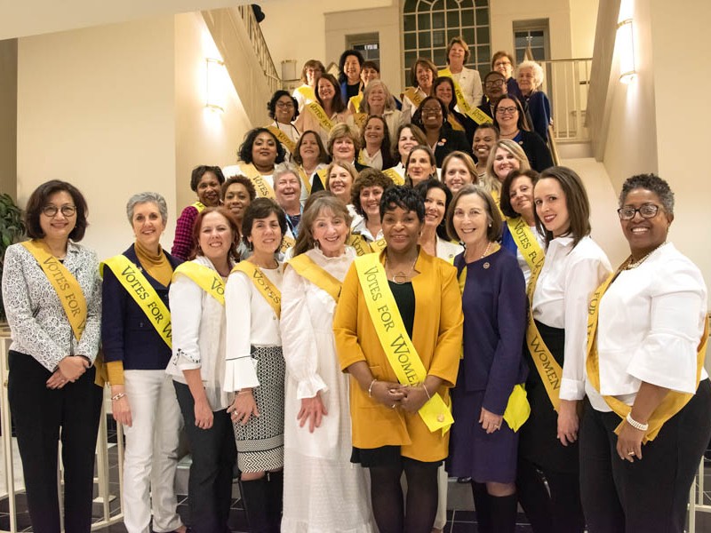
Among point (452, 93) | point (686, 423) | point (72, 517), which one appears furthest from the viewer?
point (452, 93)

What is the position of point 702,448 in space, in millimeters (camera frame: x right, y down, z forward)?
(963, 504, 1667)

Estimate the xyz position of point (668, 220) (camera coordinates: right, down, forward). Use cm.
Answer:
(90, -13, 173)

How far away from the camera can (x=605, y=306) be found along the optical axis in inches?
68.7

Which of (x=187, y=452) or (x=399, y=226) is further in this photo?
(x=187, y=452)

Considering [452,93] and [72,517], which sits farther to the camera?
[452,93]

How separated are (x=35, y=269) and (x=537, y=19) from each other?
1013 centimetres

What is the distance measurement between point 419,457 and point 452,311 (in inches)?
21.0

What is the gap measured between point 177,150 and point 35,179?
1372 millimetres

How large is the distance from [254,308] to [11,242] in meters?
3.89

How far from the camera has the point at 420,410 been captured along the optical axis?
2105 millimetres

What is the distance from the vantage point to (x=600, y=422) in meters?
1.82

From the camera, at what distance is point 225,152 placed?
272 inches

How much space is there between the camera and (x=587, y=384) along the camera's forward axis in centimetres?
186

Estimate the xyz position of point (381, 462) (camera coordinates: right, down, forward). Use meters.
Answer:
(0.09, 0.70, 2.16)

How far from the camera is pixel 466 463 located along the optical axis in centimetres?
214

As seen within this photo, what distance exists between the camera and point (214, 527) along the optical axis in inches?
97.3

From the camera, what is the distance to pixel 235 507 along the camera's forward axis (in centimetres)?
321

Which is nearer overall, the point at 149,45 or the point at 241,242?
the point at 241,242

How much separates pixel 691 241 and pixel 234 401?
382cm

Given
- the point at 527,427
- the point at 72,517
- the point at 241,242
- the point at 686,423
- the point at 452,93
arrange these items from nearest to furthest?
the point at 686,423, the point at 527,427, the point at 72,517, the point at 241,242, the point at 452,93

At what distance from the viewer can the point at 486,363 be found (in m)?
2.13

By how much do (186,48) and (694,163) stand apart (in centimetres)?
458
